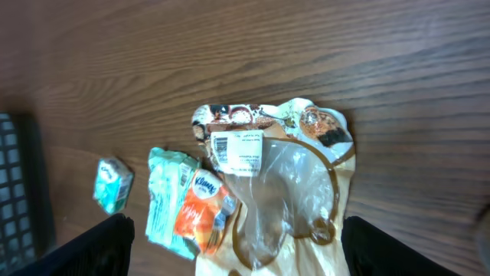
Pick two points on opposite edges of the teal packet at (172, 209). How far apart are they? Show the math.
Real size ≈ 12.2 cm
Opposite edges: (172, 250), (173, 151)
Size in pixels = sqrt((173 - 172)^2 + (250 - 151)^2) = 99 px
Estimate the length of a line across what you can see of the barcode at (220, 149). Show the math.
Real size ≈ 2.2 cm
Opposite edges: (220, 137), (220, 162)
Size in pixels = 162 - 137 = 25 px
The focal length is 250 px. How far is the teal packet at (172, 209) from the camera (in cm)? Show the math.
Distance = focal length * real size / size in pixels = 250 * 12.2 / 99 = 30.8 cm
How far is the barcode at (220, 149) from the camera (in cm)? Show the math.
Distance = focal length * real size / size in pixels = 250 * 2.2 / 25 = 22.0 cm
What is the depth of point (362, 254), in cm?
8.1
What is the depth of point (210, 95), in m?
0.276
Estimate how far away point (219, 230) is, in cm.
25.0
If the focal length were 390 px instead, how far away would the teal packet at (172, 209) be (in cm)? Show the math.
Distance = focal length * real size / size in pixels = 390 * 12.2 / 99 = 48.1 cm
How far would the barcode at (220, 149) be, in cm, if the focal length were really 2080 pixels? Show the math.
Distance = focal length * real size / size in pixels = 2080 * 2.2 / 25 = 183.0 cm
